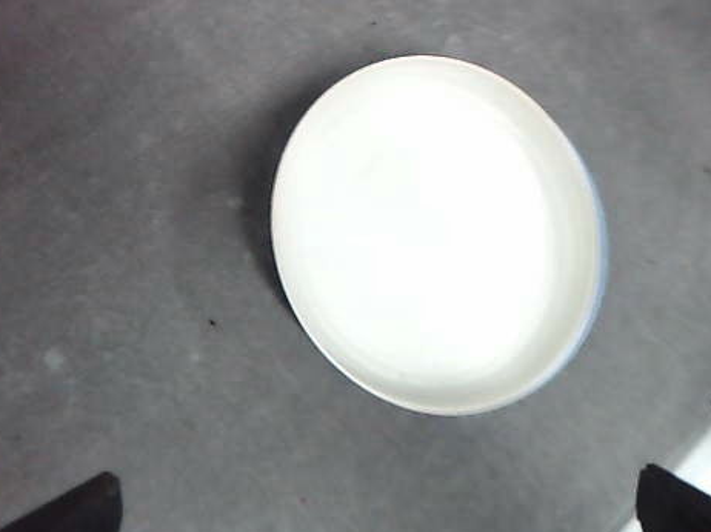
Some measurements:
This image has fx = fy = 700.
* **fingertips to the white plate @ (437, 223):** 31 centimetres.
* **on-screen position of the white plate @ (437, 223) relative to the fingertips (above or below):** Above.
